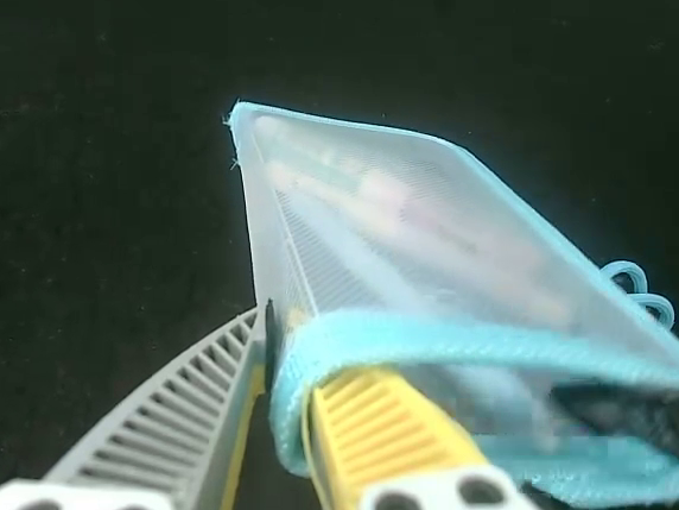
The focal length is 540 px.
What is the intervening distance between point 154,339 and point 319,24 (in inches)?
8.70

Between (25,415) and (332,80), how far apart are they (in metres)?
0.245

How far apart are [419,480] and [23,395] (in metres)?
0.242

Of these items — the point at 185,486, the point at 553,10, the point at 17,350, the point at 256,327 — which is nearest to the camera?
the point at 185,486

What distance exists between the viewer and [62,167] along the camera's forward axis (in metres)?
0.302

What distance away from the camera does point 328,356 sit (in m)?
0.109

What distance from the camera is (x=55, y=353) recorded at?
0.264 meters

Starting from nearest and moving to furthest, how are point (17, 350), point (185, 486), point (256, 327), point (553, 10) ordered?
point (185, 486) < point (256, 327) < point (17, 350) < point (553, 10)

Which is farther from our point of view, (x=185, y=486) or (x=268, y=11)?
(x=268, y=11)

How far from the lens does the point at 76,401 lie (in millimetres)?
256

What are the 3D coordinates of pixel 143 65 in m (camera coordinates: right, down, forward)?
(-0.122, -0.117, 0.330)

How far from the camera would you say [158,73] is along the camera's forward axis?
1.077 feet

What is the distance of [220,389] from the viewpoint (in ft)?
0.341

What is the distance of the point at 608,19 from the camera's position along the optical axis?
1.169 ft

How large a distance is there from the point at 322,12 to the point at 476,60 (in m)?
0.105

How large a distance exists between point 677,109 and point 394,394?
1.056 feet

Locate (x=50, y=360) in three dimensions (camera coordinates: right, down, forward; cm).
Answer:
(-14.0, 5.1, 26.2)

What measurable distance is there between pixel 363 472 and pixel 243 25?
32.2 cm

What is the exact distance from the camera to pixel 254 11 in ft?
1.146

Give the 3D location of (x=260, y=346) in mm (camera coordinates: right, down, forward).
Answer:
(-18, 21, 123)

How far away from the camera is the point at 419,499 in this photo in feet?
0.249

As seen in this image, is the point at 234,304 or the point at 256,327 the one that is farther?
the point at 234,304

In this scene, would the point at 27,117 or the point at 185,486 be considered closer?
the point at 185,486
